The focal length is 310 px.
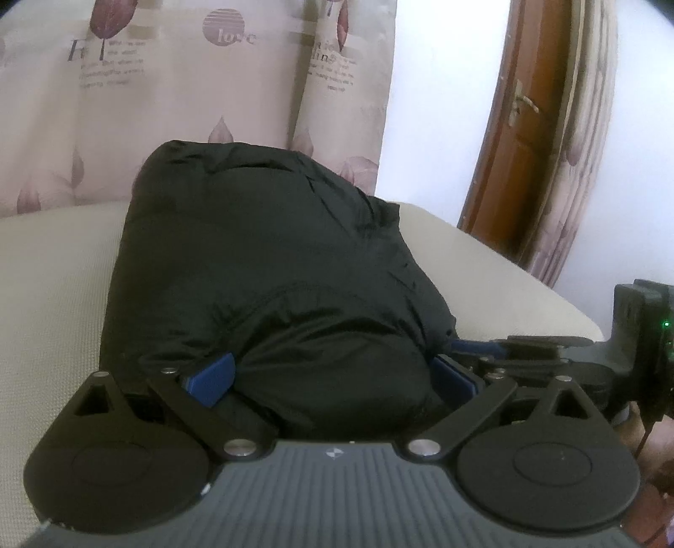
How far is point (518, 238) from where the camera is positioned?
1.169 meters

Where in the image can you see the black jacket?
[269,269]

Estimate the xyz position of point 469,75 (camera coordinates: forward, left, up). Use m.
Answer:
(0.630, -0.377, 0.534)

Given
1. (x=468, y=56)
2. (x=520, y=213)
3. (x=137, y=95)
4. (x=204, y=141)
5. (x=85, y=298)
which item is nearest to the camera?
(x=85, y=298)

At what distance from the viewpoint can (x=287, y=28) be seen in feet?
1.375

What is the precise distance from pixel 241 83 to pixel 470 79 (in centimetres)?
59.4

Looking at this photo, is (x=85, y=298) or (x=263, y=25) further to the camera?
(x=263, y=25)

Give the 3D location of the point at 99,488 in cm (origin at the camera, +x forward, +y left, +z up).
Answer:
(3.5, 4.2, -3.9)

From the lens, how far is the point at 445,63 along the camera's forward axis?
1.927 ft

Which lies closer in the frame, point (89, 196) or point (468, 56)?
point (89, 196)

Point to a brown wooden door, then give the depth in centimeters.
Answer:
[518,138], 83.7 centimeters

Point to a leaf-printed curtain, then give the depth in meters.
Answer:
(189, 106), 0.421 meters

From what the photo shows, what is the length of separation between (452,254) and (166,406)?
1.777ft

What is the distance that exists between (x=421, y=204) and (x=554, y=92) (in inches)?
31.63

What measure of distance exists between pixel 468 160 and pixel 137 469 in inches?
37.31

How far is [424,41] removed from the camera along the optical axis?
535 millimetres

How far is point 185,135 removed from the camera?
44.8cm

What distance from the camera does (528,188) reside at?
3.347ft

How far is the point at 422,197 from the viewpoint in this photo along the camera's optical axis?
0.797 meters

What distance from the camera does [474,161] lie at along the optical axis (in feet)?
2.628
